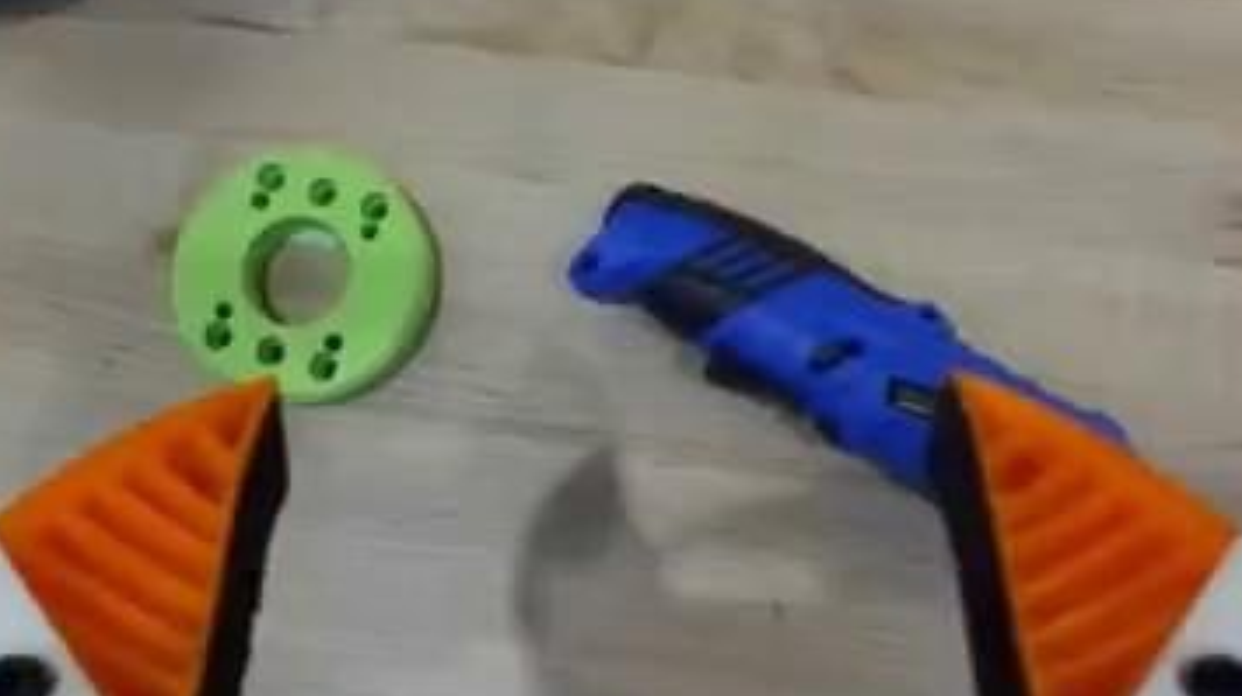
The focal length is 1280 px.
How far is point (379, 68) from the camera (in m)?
0.468
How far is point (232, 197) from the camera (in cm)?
44.2
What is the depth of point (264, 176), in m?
0.447
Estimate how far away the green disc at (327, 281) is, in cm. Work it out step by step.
Real size ≈ 9.2 cm
Edges: (180, 232), (429, 315)
Size in pixels = √((429 - 180)² + (315 - 232)²) = 262 px
Depth = focal length × real size / size in pixels = 1280 × 9.2 / 262 = 44.9 cm
